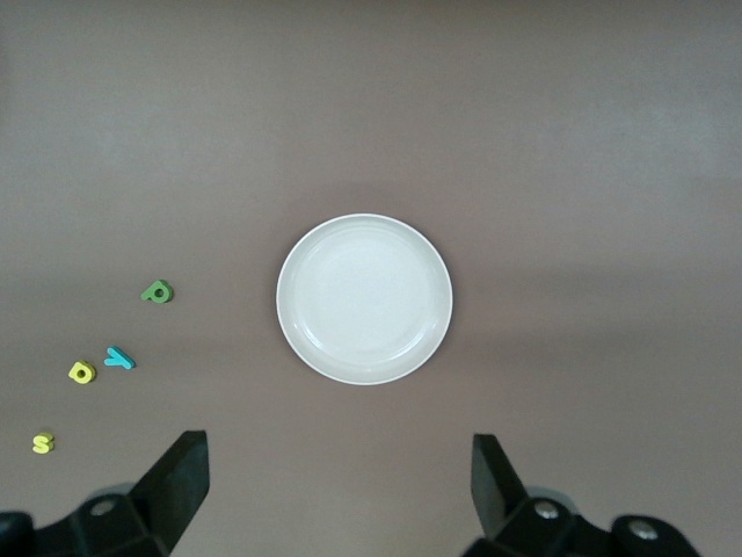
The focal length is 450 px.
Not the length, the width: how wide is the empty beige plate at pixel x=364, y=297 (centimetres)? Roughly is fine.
20
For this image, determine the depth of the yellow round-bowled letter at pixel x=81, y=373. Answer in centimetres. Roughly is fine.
55
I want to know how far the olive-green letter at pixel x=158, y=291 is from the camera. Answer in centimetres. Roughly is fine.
53
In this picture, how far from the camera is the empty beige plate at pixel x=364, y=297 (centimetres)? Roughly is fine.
53
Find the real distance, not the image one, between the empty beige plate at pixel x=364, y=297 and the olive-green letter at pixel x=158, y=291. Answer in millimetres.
246
